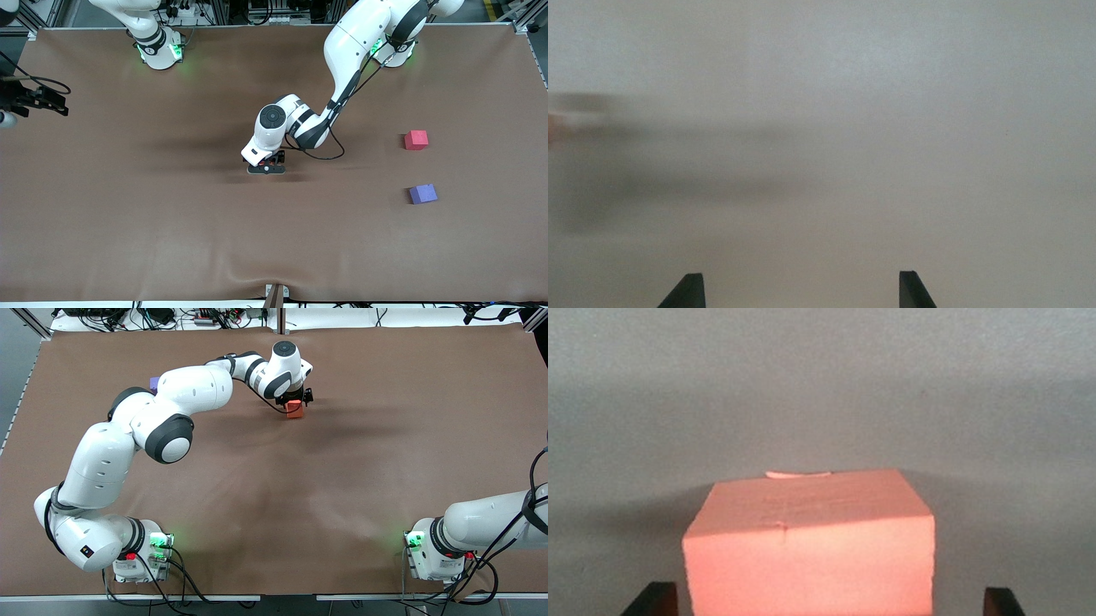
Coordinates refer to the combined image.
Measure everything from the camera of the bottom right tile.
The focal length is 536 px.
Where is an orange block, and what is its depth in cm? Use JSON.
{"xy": [812, 597], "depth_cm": 12.6}
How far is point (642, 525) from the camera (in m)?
0.176
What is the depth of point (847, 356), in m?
0.179
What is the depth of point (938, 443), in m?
0.186
